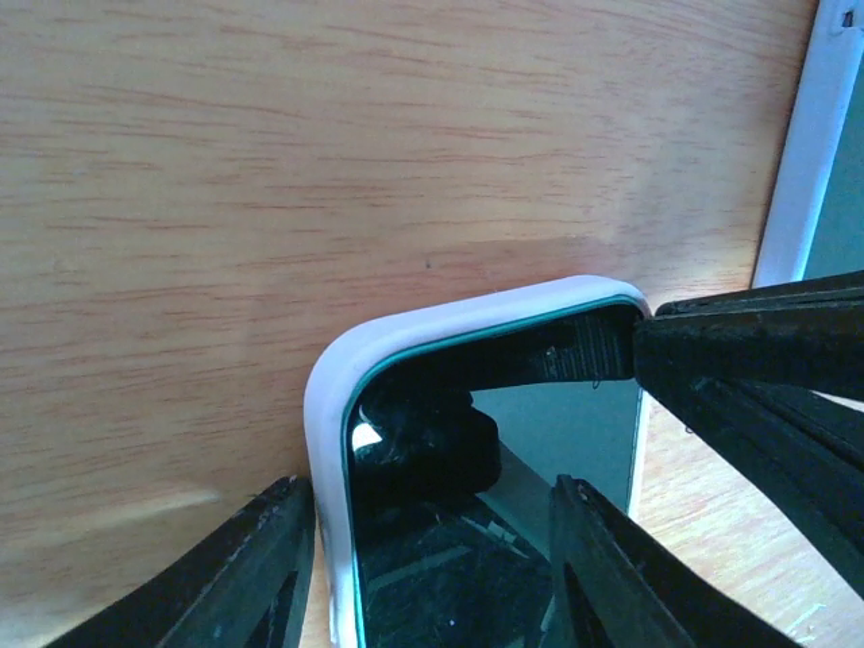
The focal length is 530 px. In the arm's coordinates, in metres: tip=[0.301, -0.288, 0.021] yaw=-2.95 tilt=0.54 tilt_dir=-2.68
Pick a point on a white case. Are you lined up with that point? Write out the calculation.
White case: at (331, 405)
Spot straight below the gripper: (431, 507)
Gap right in the image ~ -0.018 m
Gap up in the image ~ 0.025 m
Image right, in the arm's axes = (cos(yaw), sin(yaw)) = (cos(-2.95), sin(-2.95)) = (-0.982, -0.190)
Image up, in the arm's axes = (-sin(yaw), cos(yaw)) = (0.190, -0.982)
Move = gap right * image right + gap up * image up = -0.018 * (-0.982, -0.190) + 0.025 * (0.190, -0.982) = (0.022, -0.021) m
Target = tip + move = (0.301, -0.288) + (0.022, -0.021) = (0.323, -0.309) m
Length of the move = sqrt(0.022**2 + (-0.021)**2) = 0.030 m
Lined up (within 0.02 m)? 0.030 >= 0.02, so no
